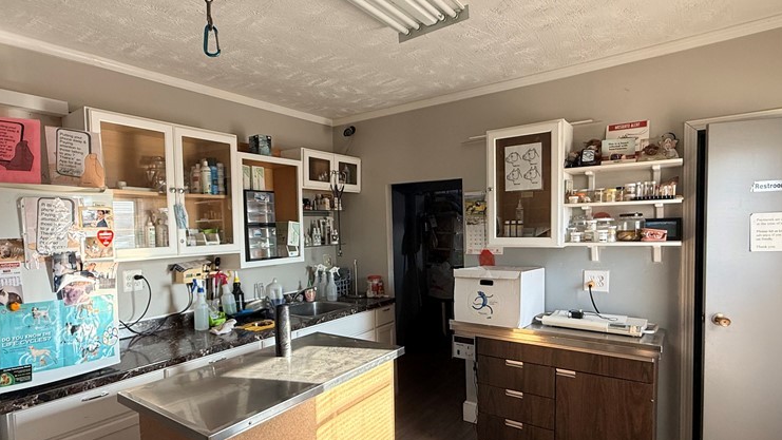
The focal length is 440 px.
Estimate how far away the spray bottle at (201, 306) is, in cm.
286.8
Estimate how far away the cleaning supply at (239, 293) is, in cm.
308.4
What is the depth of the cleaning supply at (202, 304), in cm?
286.8
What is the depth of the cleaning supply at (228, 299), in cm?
293.9
